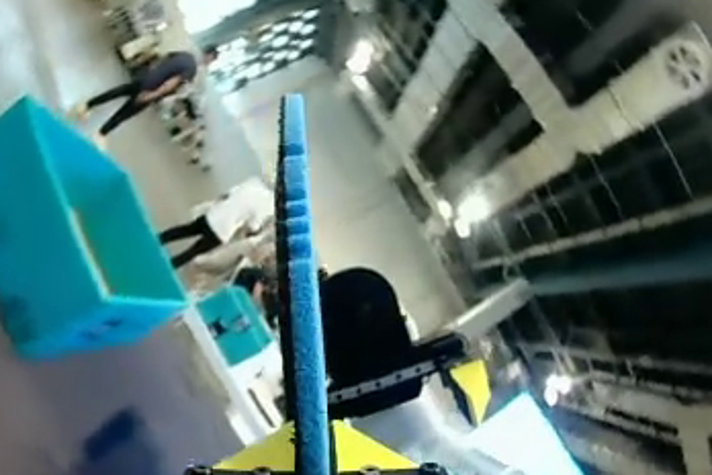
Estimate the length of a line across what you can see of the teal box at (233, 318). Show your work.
Real size: about 27.3 cm
Edge pixels: (219, 292), (254, 354)
Size in the image = sqrt((254 - 219)^2 + (354 - 292)^2) = 71 px
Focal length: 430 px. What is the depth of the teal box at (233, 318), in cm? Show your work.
Distance = focal length * real size / size in the image = 430 * 27.3 / 71 = 165.3 cm
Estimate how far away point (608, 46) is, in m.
3.27
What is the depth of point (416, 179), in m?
7.47
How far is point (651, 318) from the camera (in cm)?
431.6
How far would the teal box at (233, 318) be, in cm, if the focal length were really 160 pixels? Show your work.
Distance = focal length * real size / size in the image = 160 * 27.3 / 71 = 61.5 cm
